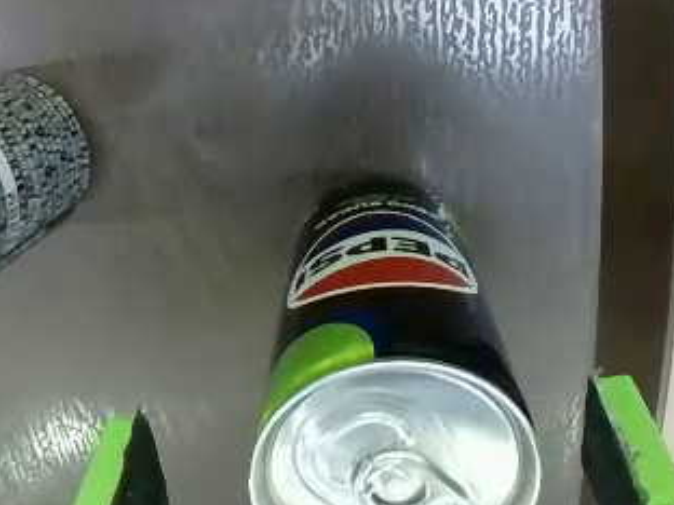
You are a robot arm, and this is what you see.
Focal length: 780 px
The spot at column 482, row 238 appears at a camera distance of 25.2 centimeters.
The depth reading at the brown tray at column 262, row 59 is 22.8 centimeters.
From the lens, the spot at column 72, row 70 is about 22.2 centimeters away.
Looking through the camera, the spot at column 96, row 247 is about 23.8 centimeters away.
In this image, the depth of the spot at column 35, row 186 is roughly 19.0 centimeters.
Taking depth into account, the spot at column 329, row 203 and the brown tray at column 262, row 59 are 4.8 centimeters apart.
